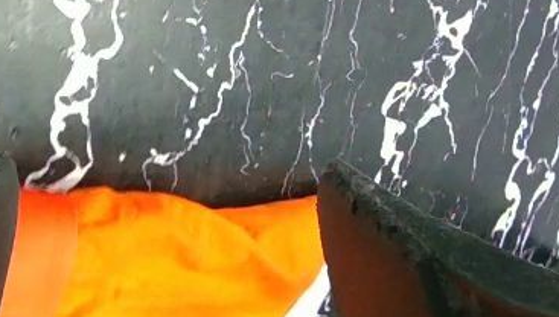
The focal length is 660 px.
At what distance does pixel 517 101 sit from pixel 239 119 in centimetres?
22.8

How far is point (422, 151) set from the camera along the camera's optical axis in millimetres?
409

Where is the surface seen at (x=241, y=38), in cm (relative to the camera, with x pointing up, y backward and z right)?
(5.1, -27.9, -1.7)

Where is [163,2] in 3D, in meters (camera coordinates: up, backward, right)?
(0.060, -0.245, -0.044)

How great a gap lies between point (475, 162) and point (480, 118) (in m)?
0.035

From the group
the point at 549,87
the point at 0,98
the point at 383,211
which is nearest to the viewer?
the point at 383,211

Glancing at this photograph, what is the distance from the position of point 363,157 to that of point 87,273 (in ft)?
0.592

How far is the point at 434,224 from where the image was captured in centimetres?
10.4

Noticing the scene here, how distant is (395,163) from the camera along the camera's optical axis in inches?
15.62

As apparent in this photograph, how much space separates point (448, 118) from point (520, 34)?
0.067 metres

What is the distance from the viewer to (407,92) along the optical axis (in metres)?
0.371

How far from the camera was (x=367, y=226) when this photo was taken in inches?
4.47

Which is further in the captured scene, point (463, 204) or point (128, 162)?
point (463, 204)

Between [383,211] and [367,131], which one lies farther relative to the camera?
[367,131]

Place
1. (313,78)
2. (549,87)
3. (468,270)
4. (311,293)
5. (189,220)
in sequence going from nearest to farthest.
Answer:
(468,270), (189,220), (313,78), (311,293), (549,87)

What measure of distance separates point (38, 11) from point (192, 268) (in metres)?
0.127

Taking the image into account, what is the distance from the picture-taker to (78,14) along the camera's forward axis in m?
0.225

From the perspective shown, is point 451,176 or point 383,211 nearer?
point 383,211

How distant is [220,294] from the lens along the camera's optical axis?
301mm

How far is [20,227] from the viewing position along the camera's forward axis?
0.719ft

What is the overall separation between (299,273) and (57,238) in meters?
0.137

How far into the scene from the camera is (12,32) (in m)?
0.212

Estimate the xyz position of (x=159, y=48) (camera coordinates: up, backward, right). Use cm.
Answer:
(4.3, -25.4, -4.8)
